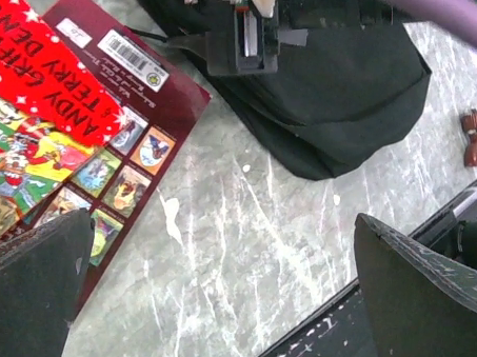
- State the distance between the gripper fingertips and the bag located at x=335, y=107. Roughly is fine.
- about 11 in
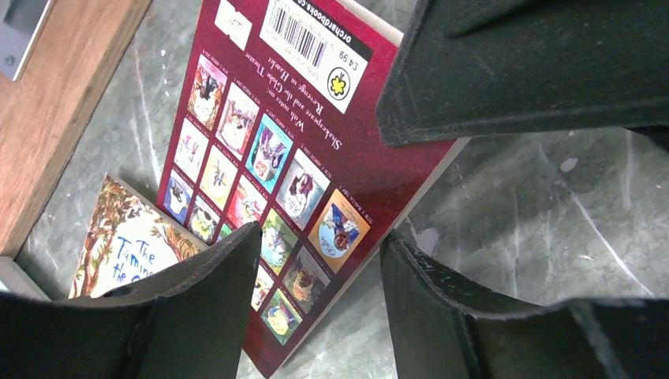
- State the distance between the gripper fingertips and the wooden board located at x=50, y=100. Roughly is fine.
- about 10 in
